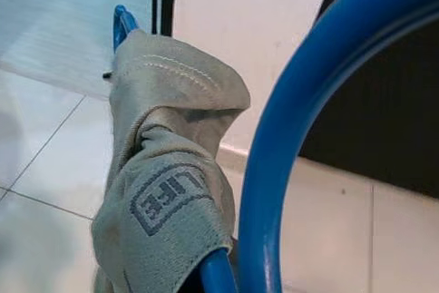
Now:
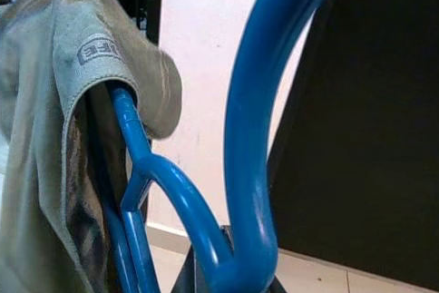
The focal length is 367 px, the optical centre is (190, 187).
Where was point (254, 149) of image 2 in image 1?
on the gripper
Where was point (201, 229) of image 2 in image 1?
on the gripper
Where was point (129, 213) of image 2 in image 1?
moved
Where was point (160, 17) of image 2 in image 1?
out of view
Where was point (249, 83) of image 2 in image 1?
on the gripper
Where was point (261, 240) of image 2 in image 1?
on the gripper
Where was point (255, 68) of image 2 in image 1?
on the gripper
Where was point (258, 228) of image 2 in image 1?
on the gripper
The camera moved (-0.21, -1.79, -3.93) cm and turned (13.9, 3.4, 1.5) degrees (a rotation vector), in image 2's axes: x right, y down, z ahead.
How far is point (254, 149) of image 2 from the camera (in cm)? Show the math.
Match in image 1: it moves with the camera, so can't triangulate
Depth by eye ≈ 6.2 cm
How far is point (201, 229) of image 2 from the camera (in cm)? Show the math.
Match in image 1: it moves with the camera, so can't triangulate
Depth by eye ≈ 7.5 cm
